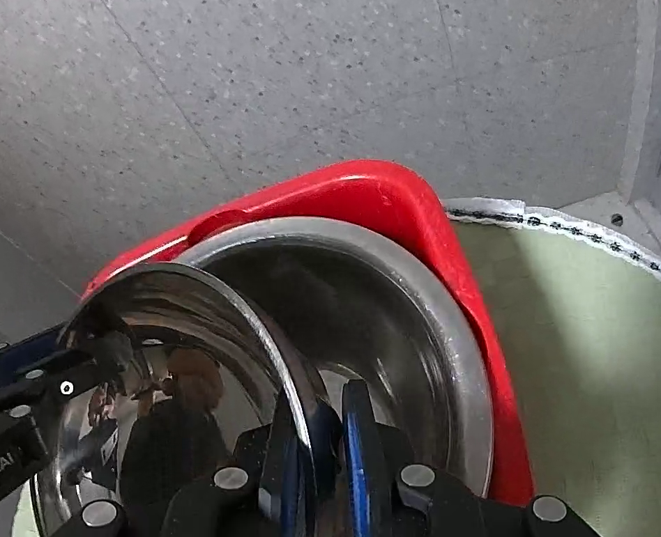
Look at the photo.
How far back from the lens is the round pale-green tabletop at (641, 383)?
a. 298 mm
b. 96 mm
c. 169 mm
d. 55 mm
c
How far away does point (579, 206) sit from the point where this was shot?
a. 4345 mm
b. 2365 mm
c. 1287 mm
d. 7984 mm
c
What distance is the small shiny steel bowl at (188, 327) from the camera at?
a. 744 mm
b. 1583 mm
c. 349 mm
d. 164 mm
d
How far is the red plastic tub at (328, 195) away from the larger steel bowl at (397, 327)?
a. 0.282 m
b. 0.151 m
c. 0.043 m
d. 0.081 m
d
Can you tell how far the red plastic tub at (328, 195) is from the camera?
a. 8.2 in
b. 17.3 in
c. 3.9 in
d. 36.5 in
a
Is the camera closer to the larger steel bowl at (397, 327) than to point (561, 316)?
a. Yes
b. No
a
